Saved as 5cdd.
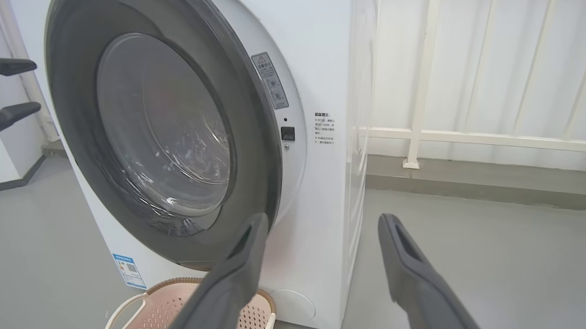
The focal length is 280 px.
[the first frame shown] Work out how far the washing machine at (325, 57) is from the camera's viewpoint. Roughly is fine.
38 cm.
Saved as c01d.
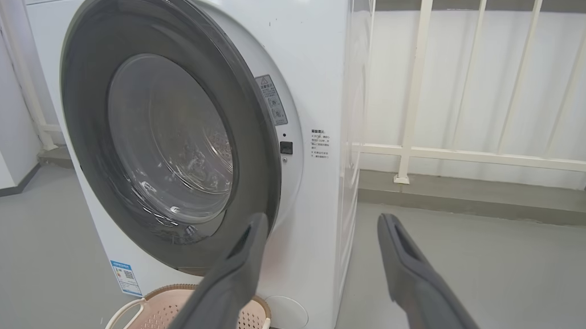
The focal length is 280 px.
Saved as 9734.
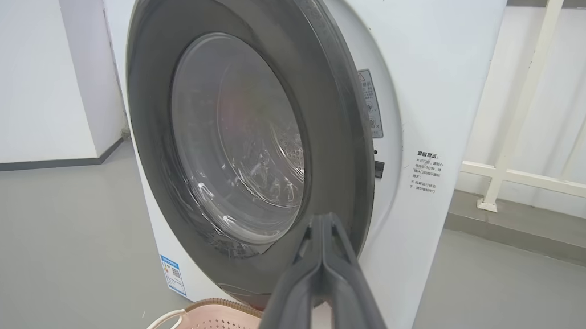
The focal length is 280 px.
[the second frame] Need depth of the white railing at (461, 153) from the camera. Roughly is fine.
121 cm.
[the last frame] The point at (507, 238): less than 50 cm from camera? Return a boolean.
False
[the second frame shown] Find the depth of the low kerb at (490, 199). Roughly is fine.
122 cm.
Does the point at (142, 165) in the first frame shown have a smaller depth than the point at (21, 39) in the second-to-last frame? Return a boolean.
True
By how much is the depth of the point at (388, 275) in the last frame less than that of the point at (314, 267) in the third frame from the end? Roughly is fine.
15 cm.
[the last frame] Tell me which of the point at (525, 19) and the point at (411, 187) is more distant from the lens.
The point at (525, 19).
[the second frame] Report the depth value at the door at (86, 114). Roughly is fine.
55 cm.
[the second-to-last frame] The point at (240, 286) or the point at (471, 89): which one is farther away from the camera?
The point at (471, 89).
